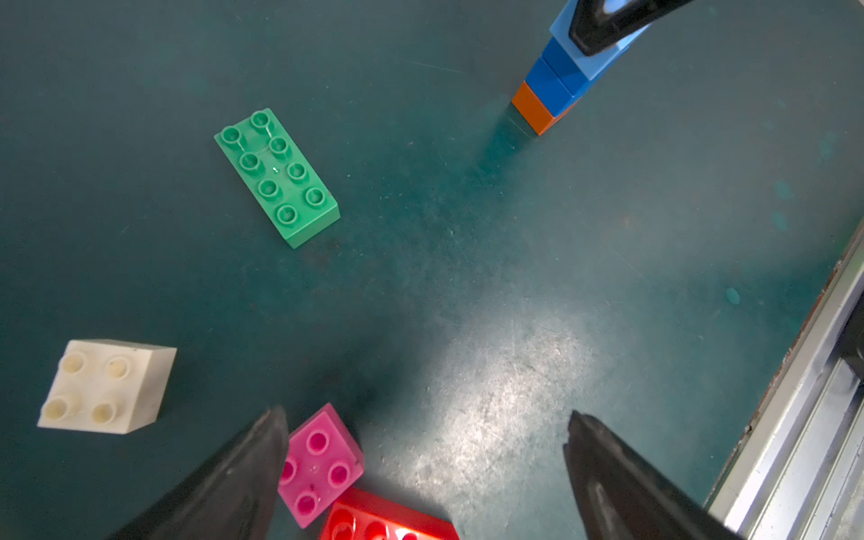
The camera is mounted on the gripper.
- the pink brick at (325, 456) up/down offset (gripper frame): 4.3 cm down
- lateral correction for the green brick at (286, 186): left
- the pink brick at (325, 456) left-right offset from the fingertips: 4.5 cm left
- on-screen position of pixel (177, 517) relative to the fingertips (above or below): below
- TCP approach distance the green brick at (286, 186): 9.3 cm
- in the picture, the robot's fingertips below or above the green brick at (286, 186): below
